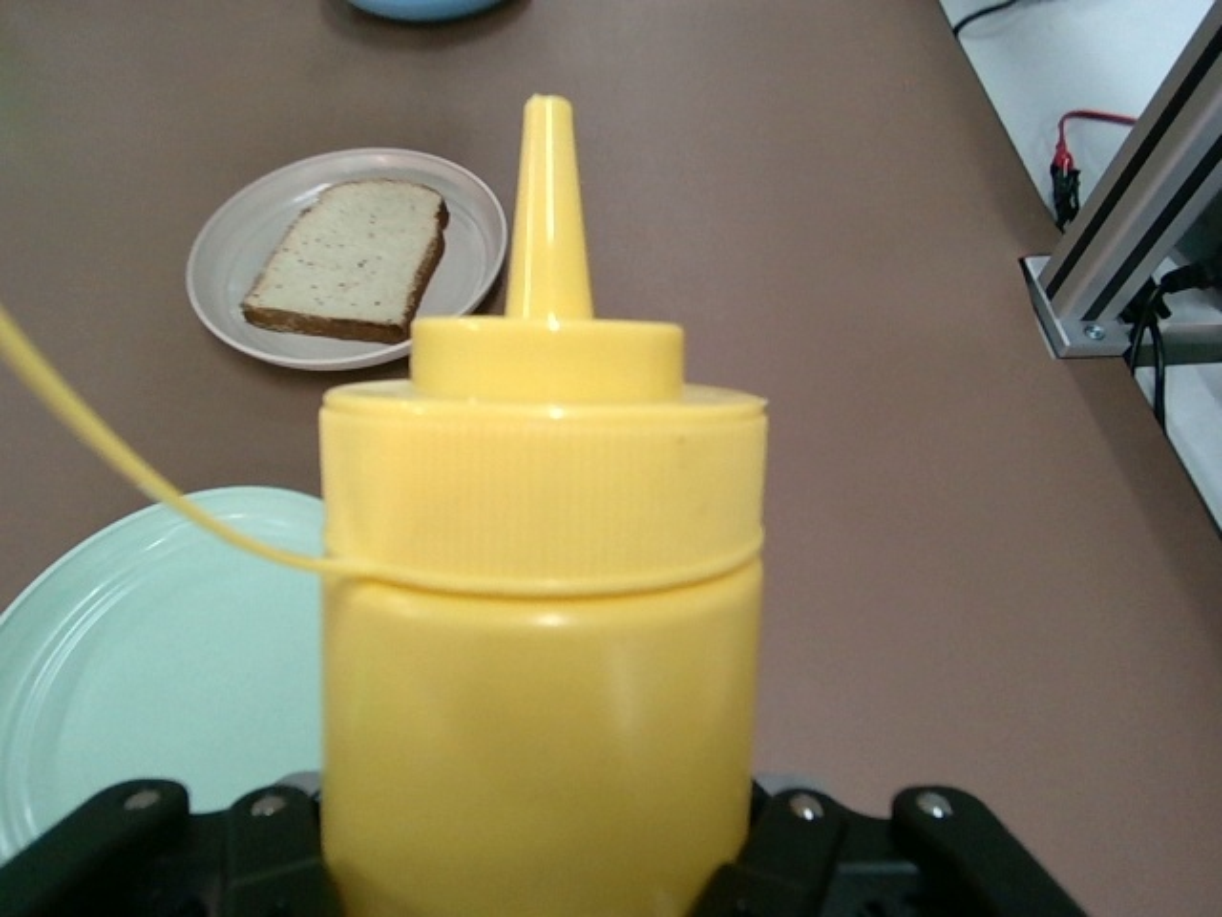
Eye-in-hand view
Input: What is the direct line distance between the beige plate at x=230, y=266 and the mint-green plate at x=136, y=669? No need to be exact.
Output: About 26 cm apart.
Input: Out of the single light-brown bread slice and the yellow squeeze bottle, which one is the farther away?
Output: The single light-brown bread slice is deeper.
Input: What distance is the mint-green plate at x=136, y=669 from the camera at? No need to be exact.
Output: The depth is 33 cm.
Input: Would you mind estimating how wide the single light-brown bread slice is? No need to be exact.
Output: I'd say 11 cm.
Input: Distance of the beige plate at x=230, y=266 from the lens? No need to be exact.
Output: I'd estimate 47 cm.
